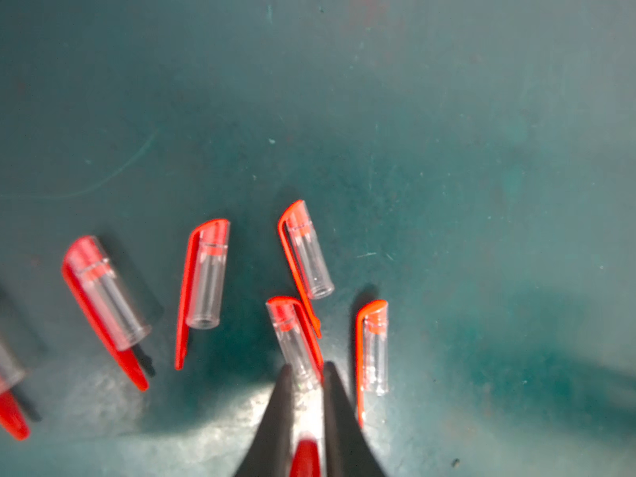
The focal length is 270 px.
### i need the depth for the surface at (32, 290)
Give it in centimetres.
8.3

### Depth reading at the surface at (367, 411) in centimetres?
12.3

### Depth estimate for the surface at (210, 460), please. Give it in centimetres.
10.3

### How much extra depth does the surface at (579, 358) have over the surface at (85, 155) in centimetres?
8.0

### Can you tell me whether the surface at (534, 190) or the surface at (274, 159) is closer to the camera?
surface at (274, 159)

